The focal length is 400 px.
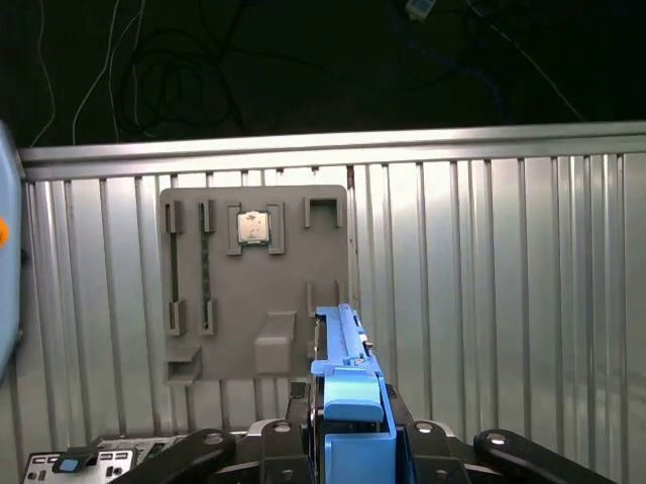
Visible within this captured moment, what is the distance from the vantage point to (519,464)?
0.325ft

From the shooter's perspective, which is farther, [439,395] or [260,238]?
[439,395]

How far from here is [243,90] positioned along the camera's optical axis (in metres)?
1.25

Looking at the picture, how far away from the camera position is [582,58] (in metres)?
1.31

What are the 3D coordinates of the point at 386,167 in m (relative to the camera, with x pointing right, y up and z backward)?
(0.075, 0.094, -0.459)

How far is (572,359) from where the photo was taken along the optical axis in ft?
1.55

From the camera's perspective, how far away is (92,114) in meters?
1.24

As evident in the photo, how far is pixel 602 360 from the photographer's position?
47.4cm

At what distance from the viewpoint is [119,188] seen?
444 mm

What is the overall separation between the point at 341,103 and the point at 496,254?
0.94 metres

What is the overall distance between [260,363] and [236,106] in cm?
110.8

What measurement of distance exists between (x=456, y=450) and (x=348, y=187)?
37.2cm

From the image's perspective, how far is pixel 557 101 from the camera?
51.79 inches

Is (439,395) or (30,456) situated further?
(439,395)

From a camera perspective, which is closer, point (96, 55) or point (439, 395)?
point (439, 395)

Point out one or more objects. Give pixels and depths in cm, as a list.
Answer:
- disk [343, 378]: 13.4 cm
- grey parts tray [257, 303]: 44.9 cm
- ribbed metal table [485, 282]: 46.6 cm
- processor chip [253, 227]: 43.3 cm

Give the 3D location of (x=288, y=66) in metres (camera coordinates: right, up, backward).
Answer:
(-0.104, 0.580, -1.257)

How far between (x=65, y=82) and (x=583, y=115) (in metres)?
1.69
